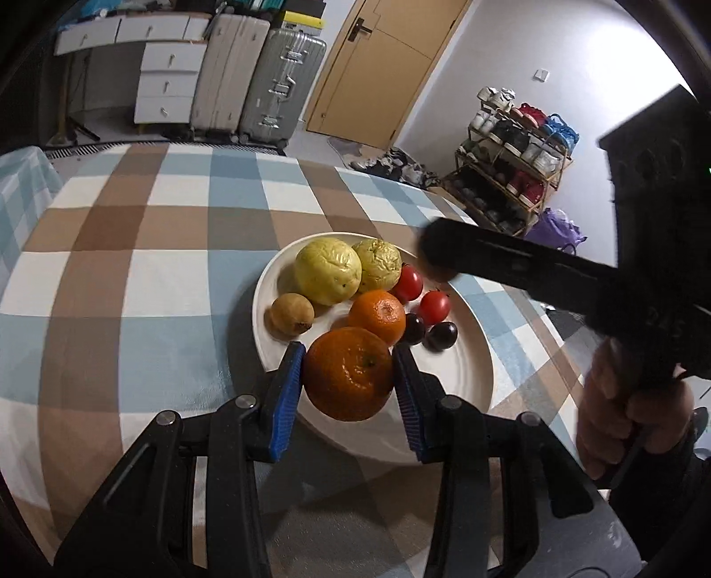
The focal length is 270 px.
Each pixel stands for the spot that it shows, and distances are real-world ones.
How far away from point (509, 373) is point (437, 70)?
2.710 meters

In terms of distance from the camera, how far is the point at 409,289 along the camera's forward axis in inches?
9.24

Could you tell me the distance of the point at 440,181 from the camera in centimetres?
182.1

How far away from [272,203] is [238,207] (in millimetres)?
40

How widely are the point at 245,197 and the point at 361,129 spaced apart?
2355mm

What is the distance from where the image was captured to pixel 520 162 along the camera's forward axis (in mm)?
1304

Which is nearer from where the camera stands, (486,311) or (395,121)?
(486,311)

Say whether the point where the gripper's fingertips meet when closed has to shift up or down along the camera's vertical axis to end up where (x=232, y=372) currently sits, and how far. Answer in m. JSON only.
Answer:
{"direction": "down", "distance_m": 0.022}

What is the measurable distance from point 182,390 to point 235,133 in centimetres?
166.6

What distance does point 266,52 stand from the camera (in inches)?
41.11

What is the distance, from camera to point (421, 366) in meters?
0.205

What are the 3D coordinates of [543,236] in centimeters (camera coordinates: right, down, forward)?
(103.8, -22.1, 117.3)

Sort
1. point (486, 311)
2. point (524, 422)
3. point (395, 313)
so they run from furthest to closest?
1. point (486, 311)
2. point (395, 313)
3. point (524, 422)

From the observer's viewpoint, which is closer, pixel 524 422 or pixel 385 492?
pixel 524 422

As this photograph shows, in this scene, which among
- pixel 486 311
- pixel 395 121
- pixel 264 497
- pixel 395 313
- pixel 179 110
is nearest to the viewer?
pixel 264 497

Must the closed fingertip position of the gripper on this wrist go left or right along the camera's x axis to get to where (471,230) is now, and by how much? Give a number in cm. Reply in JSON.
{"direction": "right", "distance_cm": 4.9}

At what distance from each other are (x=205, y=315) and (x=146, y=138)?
5.321 ft

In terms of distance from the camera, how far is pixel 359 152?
2116 mm

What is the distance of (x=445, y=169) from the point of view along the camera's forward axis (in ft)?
6.772

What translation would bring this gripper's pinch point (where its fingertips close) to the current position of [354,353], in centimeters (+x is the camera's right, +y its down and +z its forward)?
(0.3, -0.2, -1.5)

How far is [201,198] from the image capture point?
0.244m

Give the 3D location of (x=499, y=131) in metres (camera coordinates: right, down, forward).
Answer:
(0.913, -0.883, 1.287)

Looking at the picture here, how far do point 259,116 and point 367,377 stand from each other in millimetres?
1644

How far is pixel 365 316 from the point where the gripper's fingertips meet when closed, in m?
0.050

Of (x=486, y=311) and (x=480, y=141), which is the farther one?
(x=480, y=141)

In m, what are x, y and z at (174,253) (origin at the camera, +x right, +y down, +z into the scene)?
(-0.138, -0.020, 0.186)

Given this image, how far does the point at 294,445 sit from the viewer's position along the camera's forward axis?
0.431ft
